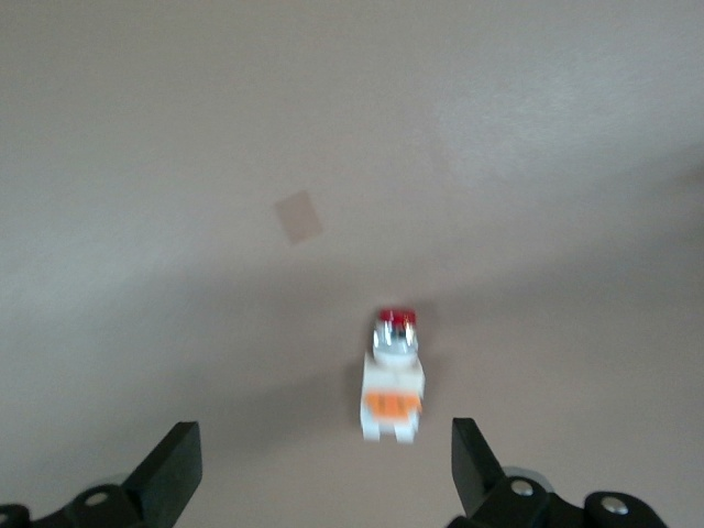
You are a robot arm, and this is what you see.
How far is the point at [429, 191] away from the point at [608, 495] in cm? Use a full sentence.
The vector from the point at [429, 191] to the point at [608, 495] has a length of 19.9 cm.
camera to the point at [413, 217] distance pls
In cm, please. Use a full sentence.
The camera sees the point at [413, 217] at a depth of 27.2 cm.
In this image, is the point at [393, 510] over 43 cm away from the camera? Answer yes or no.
No.
